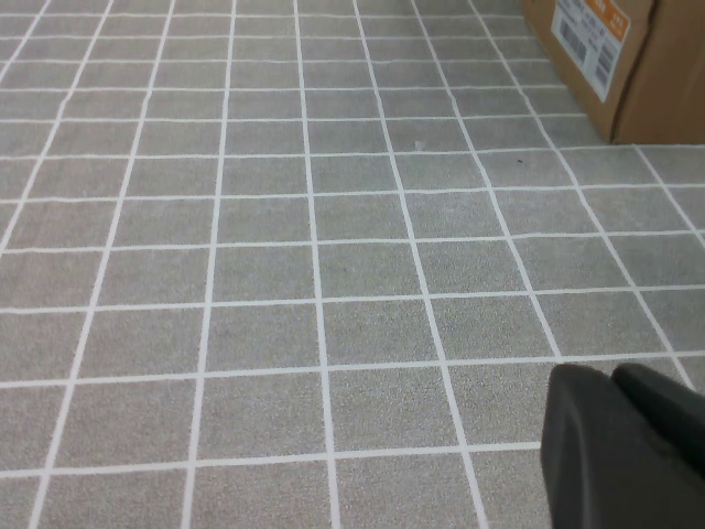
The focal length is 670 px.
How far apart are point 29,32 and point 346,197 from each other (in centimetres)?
29.7

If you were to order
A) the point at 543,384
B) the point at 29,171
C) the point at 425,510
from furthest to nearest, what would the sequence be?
the point at 29,171 → the point at 543,384 → the point at 425,510

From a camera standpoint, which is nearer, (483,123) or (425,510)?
(425,510)

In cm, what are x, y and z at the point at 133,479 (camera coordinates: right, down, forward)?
(-7.4, 6.9, 23.2)

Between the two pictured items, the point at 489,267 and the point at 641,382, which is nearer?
the point at 641,382

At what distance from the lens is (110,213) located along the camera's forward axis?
339mm

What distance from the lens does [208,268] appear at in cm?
31.1

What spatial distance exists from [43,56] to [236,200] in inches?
8.43

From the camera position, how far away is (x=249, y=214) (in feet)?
1.121

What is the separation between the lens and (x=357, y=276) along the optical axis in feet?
1.020

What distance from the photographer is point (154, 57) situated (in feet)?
1.520

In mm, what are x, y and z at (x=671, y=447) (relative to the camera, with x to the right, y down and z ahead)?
(41, 21, 85)

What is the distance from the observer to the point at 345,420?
0.252 meters

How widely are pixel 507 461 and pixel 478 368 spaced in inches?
1.67

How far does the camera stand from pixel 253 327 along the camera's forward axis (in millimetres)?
285

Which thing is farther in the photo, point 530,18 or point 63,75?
point 530,18

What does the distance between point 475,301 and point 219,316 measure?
0.373ft

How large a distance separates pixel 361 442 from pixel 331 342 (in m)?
0.050

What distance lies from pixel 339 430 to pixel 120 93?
0.940 feet

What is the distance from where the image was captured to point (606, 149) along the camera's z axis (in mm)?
398

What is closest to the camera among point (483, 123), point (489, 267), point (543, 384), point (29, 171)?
point (543, 384)

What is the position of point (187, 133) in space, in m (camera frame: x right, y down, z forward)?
(-0.095, -0.086, 0.395)

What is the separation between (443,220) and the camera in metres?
0.343
